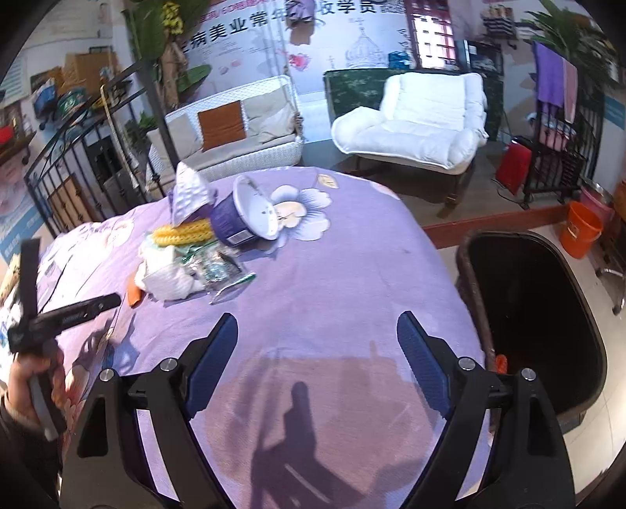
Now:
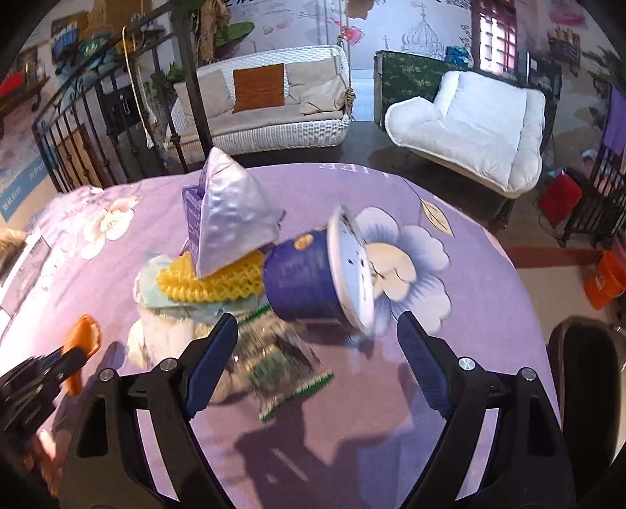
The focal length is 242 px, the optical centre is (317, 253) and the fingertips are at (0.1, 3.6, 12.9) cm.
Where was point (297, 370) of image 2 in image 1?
[232, 271]
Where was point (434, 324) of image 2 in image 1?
[317, 235]
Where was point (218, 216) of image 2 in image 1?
[181, 193]
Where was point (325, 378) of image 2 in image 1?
[250, 277]
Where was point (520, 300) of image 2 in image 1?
[395, 216]
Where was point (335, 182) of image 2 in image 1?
[263, 177]
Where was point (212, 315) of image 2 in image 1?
[184, 251]
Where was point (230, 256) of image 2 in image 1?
[188, 212]
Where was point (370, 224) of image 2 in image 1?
[280, 193]
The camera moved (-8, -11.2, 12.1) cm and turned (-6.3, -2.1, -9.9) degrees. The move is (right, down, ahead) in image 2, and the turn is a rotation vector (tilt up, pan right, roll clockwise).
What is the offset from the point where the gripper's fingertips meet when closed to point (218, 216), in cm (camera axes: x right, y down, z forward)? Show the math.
Same point in image 1: (181, 193)
Lens distortion: too large to triangulate
Depth by eye ~ 14.0 cm
Right of the camera ~ -6.2 cm
Down from the camera ~ -2.3 cm
From the fingertips = (right, down, depth) - fingertips = (-6.2, -2.3, 14.0) - (0.1, 3.6, 12.9) = (-6.3, -5.9, 1.1) cm
Between the fingers? no
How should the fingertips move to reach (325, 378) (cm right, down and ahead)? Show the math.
Same point in image 1: (250, 277)
Lens distortion: too large to triangulate
Depth by eye ~ 16.0 cm
Right of the camera ~ 0.5 cm
Down from the camera ~ 9.2 cm
From the fingertips = (right, down, depth) - fingertips = (0.5, 9.2, 16.0) - (0.1, 3.6, 12.9) = (0.4, 5.6, 3.1) cm
Between the fingers? no
